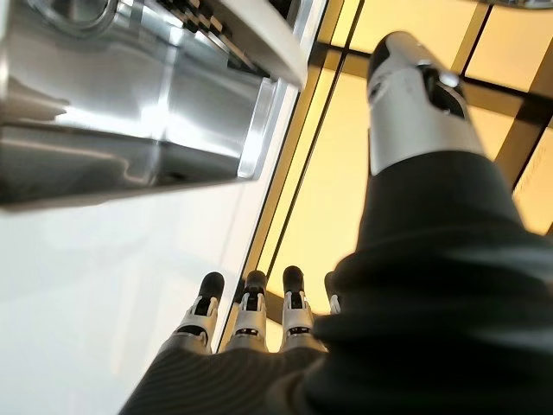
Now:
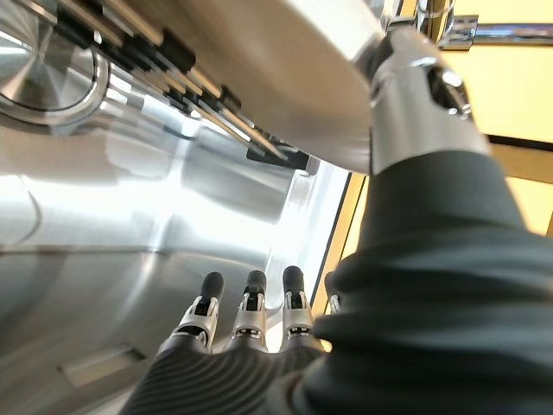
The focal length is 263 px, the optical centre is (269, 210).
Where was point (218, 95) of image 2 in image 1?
[219, 29]
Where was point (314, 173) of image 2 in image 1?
[276, 81]
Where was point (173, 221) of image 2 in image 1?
[167, 123]
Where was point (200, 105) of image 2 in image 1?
[204, 34]
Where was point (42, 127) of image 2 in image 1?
[78, 38]
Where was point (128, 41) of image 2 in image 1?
out of view
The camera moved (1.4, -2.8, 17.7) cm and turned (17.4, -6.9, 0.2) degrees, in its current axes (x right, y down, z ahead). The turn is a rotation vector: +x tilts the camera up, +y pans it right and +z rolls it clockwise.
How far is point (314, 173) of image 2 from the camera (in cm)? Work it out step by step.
In image 1: (276, 81)
Lens distortion: small
Without the rotation = (276, 81) rotated by (-17.4, 6.9, -0.2) degrees = (306, 169)
Shift in x = 306 - 314 = -8 px, too small to triangulate
Estimated depth: about 28.7 cm
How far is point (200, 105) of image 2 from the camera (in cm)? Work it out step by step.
In image 1: (204, 34)
Lens distortion: small
Without the rotation = (204, 34) rotated by (-17.4, 6.9, -0.2) degrees = (243, 135)
Shift in x = 243 - 200 = 43 px
Pixels from centre = 243 - 269 = -26 px
Depth = (focal length * move right - pixels from centre * move ahead) / shift = (263 * 1.4 - (-26) * 17.7) / 43 = (368.2 - (-460.2)) / 43 = 828.4 / 43 = 19.3 cm
